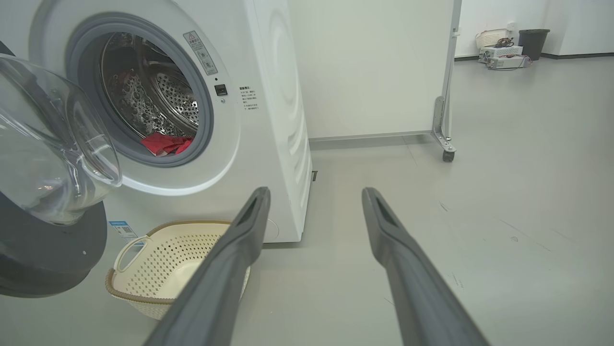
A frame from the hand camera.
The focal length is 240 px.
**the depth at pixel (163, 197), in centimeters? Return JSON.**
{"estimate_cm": 64.8}

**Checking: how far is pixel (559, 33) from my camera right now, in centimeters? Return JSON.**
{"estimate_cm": 218.5}

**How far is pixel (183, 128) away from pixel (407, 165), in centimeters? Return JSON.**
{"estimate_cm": 91.5}

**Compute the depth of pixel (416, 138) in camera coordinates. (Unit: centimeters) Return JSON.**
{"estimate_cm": 128.5}

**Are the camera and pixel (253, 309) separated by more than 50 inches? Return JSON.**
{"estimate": false}

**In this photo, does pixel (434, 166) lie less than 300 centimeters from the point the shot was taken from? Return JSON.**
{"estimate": true}

